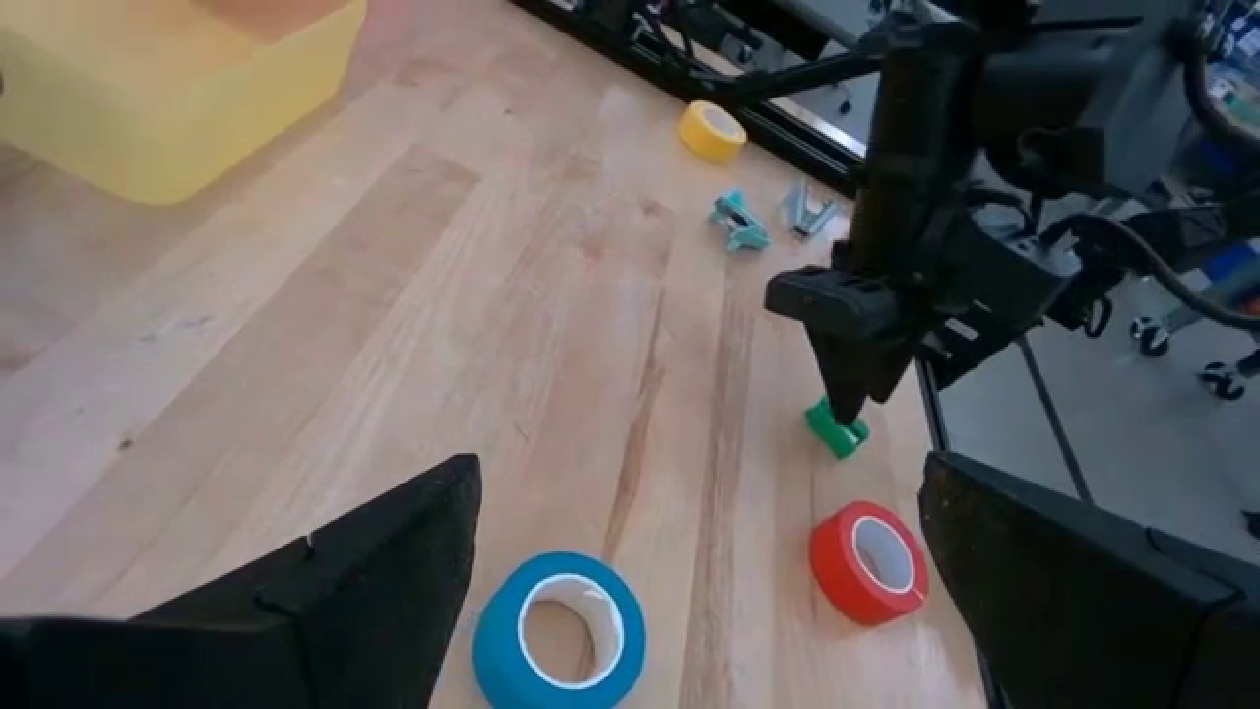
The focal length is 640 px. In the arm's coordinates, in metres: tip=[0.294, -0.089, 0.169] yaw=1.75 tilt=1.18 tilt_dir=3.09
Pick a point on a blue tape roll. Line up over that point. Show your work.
Blue tape roll: at (562, 578)
Where the gripper would land: below the picture
Offset right in the picture ≈ 0.035 m
Offset up in the picture ≈ 0.051 m
Picture right, in the arm's axes = (cos(yaw), sin(yaw)) = (cos(1.75), sin(1.75)) = (-0.178, 0.984)
Picture up, in the arm's axes = (-sin(yaw), cos(yaw)) = (-0.984, -0.178)
Move = offset right * picture right + offset up * picture up = 0.035 * (-0.178, 0.984) + 0.051 * (-0.984, -0.178) = (-0.056, 0.025) m
Goal = tip + move = (0.294, -0.089) + (-0.056, 0.025) = (0.238, -0.064) m
Length of the move = sqrt((-0.056)^2 + 0.025^2) = 0.061 m
Lined up before the move (within 0.02 m)? 0.061 >= 0.02, so no
